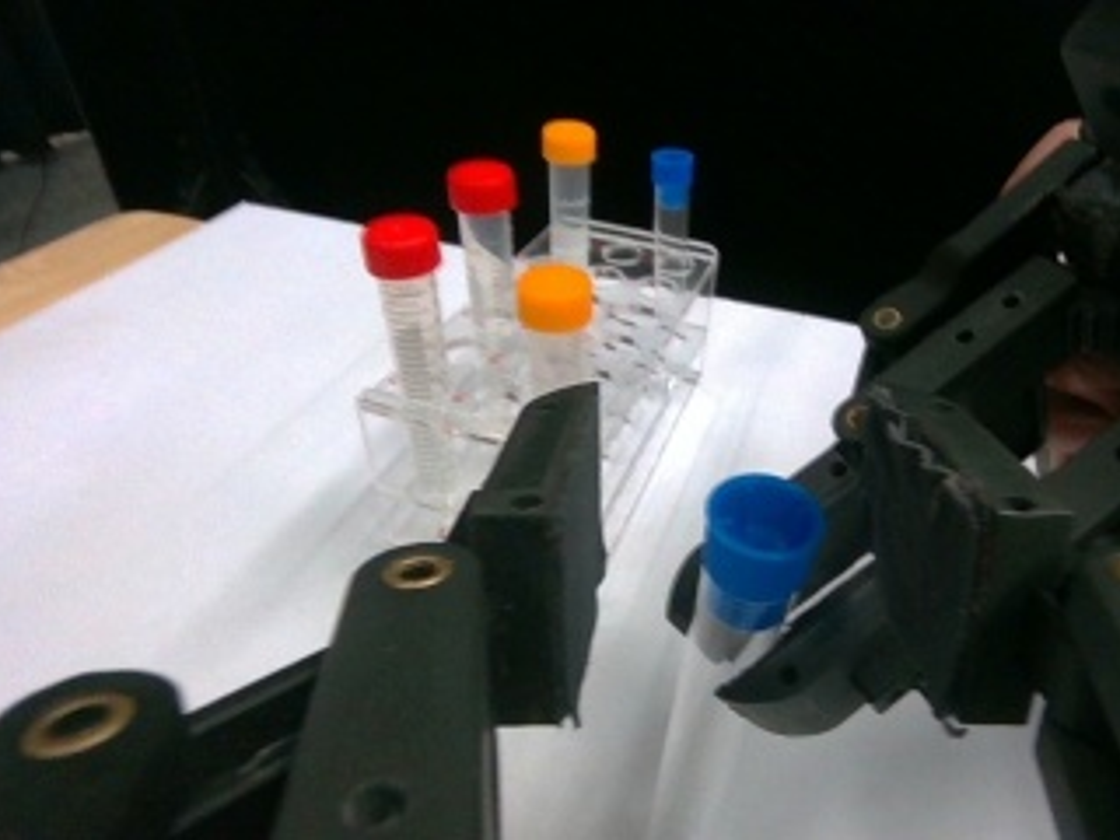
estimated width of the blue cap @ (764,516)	1.5 cm
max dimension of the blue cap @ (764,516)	2.3 cm
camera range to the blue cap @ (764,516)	11.2 cm
